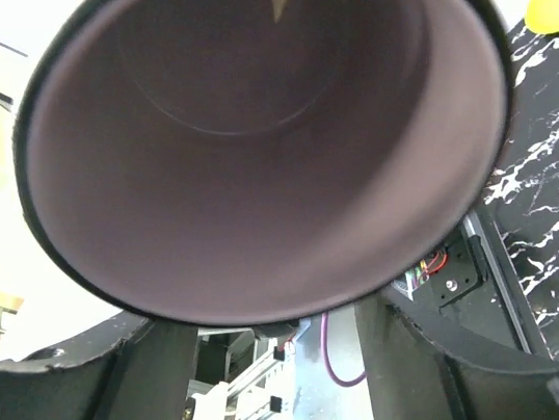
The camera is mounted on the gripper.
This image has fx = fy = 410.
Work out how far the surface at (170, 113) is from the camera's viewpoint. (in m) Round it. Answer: about 0.13 m
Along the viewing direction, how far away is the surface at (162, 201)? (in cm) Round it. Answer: about 11 cm
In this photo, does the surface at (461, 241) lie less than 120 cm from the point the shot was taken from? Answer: yes
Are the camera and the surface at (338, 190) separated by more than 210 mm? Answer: no
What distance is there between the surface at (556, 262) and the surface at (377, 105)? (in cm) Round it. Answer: about 39 cm
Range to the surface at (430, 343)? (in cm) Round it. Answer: about 8 cm
